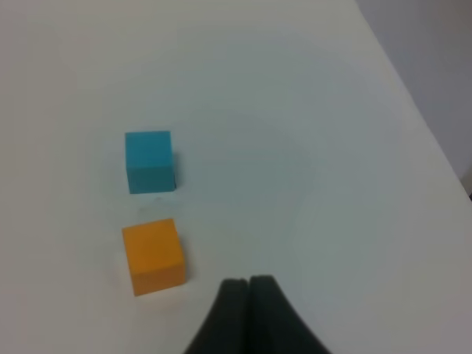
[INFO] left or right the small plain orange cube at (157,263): left
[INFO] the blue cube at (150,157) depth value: 16.3 inches
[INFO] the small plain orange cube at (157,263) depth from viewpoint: 13.8 inches
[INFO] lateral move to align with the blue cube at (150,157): 2.4 inches left
